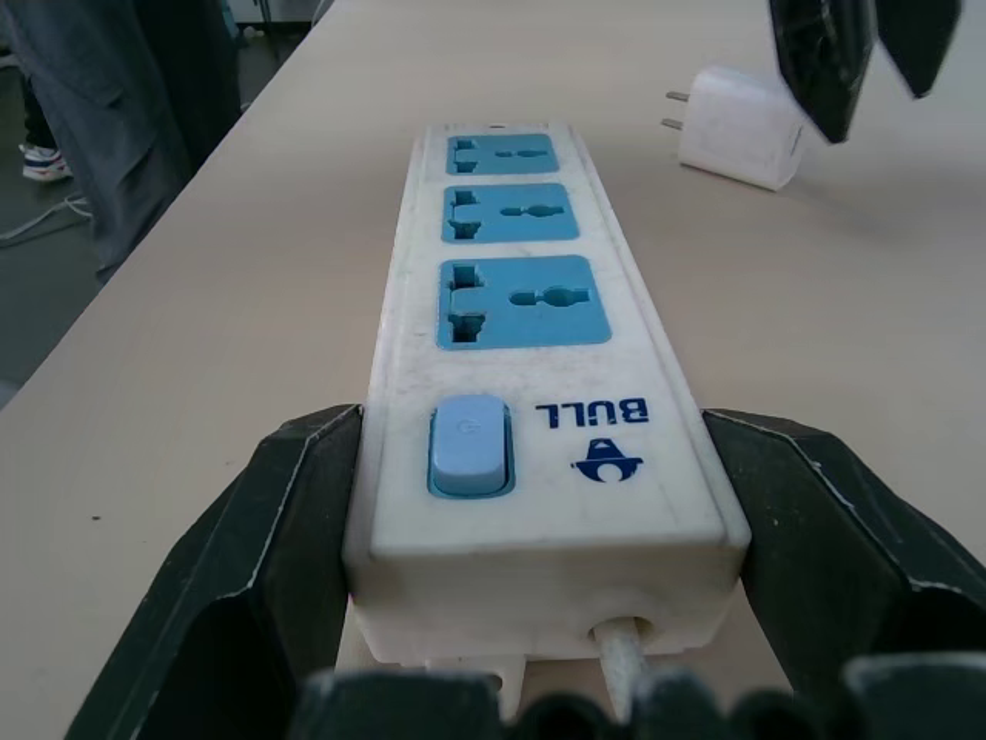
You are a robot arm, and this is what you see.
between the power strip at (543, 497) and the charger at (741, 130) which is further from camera charger
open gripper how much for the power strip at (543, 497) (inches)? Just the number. 2.1
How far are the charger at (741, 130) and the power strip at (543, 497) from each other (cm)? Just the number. 21.0
